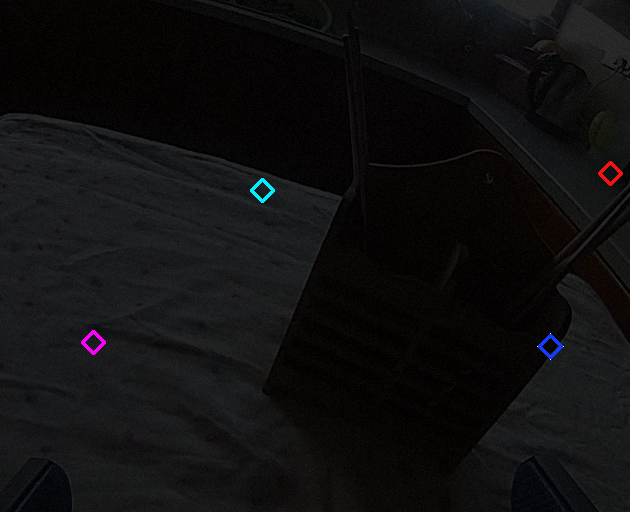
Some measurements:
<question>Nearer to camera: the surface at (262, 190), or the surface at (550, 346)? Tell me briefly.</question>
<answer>Going with the surface at (550, 346).</answer>
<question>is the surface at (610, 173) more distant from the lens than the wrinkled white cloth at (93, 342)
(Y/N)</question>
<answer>Y</answer>
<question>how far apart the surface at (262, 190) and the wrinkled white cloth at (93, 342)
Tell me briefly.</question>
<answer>roughly 0.30 m</answer>
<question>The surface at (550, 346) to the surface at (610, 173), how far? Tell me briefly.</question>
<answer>Somewhere around 1.29 m.</answer>
